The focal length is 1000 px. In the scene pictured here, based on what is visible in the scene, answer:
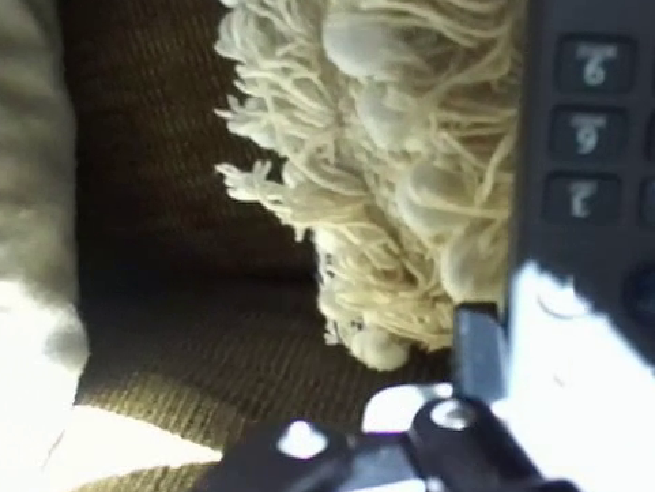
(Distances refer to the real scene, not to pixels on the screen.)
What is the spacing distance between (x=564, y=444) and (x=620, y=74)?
2.26 inches

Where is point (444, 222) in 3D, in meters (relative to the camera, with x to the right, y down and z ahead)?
(0.027, -0.005, 0.231)

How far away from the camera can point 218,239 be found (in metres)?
0.390

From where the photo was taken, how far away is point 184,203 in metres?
0.390

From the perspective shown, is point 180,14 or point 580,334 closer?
point 580,334

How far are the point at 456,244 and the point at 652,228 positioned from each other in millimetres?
99

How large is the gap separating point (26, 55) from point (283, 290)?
114mm

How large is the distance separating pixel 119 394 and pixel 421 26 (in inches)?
6.09

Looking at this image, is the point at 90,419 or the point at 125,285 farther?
the point at 125,285

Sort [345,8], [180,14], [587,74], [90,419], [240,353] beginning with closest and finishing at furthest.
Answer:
[587,74] < [345,8] < [90,419] < [240,353] < [180,14]

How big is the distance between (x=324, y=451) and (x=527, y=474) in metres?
0.024

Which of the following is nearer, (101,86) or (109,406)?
(109,406)

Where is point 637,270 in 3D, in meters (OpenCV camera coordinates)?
(0.044, 0.003, 0.139)

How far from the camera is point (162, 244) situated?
40.3 cm

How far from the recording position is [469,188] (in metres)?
0.225

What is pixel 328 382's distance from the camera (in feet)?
1.002

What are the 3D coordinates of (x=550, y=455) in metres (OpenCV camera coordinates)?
(0.035, 0.032, 0.151)

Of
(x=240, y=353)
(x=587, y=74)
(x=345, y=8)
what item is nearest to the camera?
(x=587, y=74)

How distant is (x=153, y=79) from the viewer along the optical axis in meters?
0.381

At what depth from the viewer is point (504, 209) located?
223 mm

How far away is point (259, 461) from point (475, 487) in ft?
0.085

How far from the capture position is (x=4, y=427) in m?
0.277

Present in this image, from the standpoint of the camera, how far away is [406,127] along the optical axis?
22.2cm
